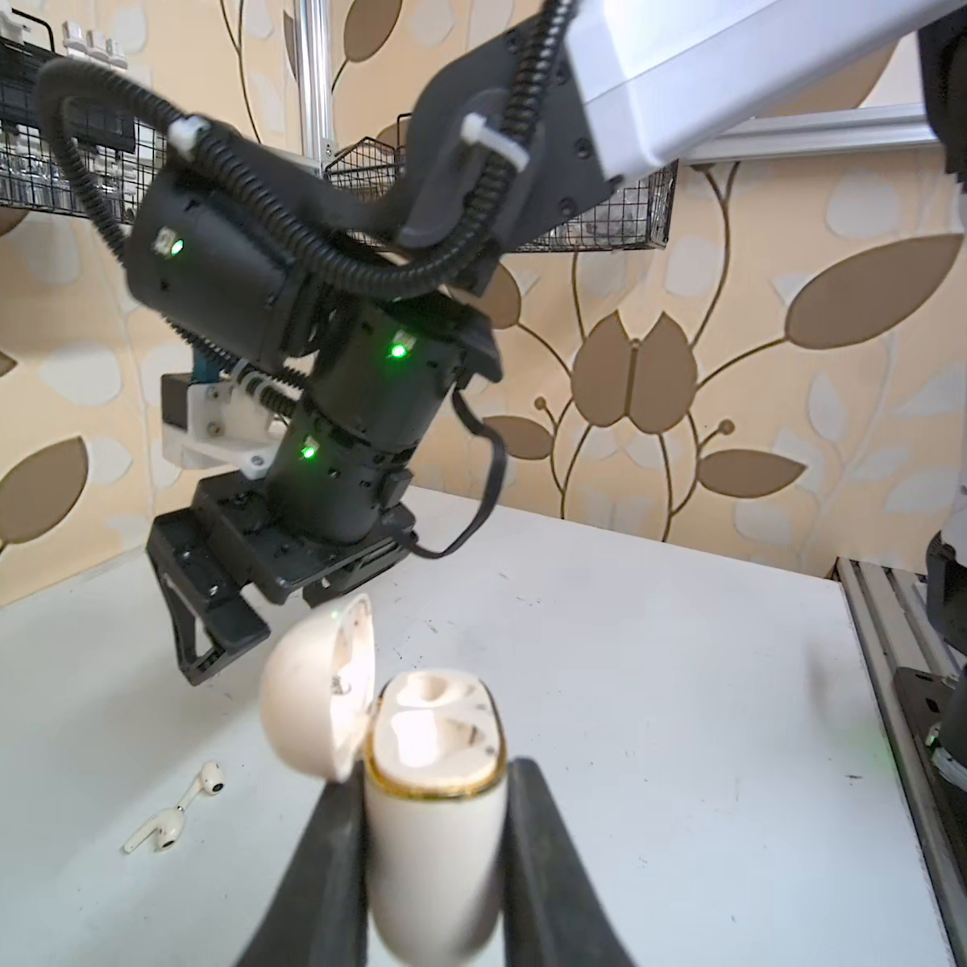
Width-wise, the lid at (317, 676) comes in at 1.9 centimetres.
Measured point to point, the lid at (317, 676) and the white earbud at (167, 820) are 29.7 centimetres apart.
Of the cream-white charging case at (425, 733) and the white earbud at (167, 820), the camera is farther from the white earbud.
